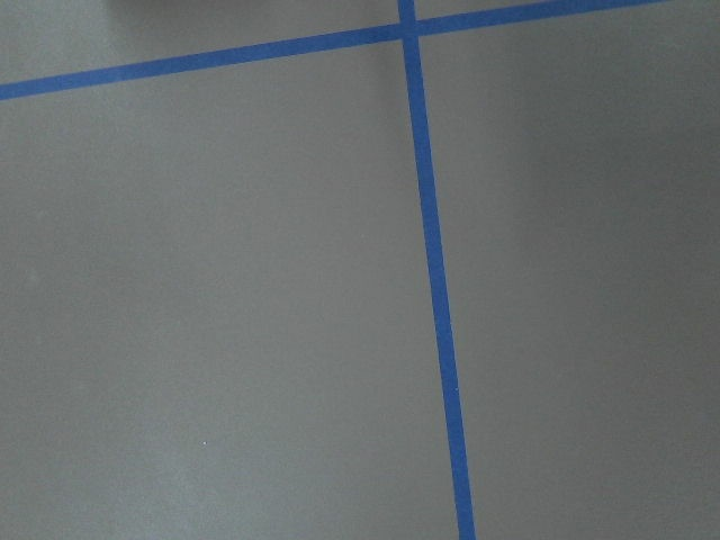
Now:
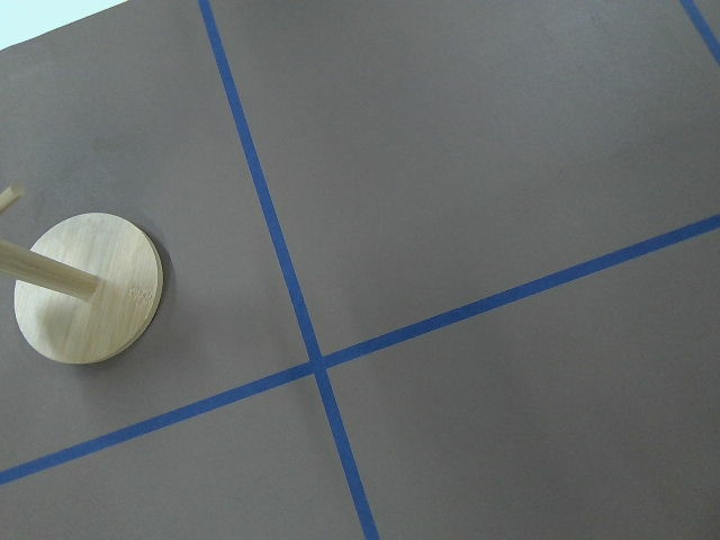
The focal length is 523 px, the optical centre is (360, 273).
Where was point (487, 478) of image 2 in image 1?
[584, 202]
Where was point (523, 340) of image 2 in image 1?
[675, 50]
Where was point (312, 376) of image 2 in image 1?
[398, 42]
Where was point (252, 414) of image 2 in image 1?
[316, 74]
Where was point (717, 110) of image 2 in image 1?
out of view
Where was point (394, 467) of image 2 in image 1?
[476, 168]
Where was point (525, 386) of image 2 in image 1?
[661, 106]
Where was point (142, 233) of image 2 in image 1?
out of view
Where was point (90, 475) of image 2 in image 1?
[107, 109]
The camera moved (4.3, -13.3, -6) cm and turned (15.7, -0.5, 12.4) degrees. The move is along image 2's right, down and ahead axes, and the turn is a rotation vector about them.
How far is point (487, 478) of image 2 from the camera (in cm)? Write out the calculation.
In image 1: (584, 202)
Lens distortion: small
Corrected for the turn = (584, 202) rotated by (-15.7, 0.5, -12.4) degrees = (582, 298)
Shift in y = 298 - 478 = -180 px
Pixels from centre = 298 - 273 = 25 px
Depth = (focal length × move down - pixels from centre × move ahead) / shift = (523 × (-13.3) - 25 × (-6)) / (-180) = (-6955.9 - (-150)) / (-180) = -6805.9 / (-180) = 37.8 cm
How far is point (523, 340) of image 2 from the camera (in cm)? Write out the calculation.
In image 1: (675, 50)
Lens distortion: small
Corrected for the turn = (675, 50) rotated by (-15.7, 0.5, -12.4) degrees = (617, 148)
Shift in y = 148 - 340 = -192 px
Pixels from centre = 148 - 273 = -125 px
Depth = (focal length × move down - pixels from centre × move ahead) / shift = (523 × (-13.3) - (-125) × (-6)) / (-192) = (-6955.9 - 750) / (-192) = -7705.9 / (-192) = 40.1 cm
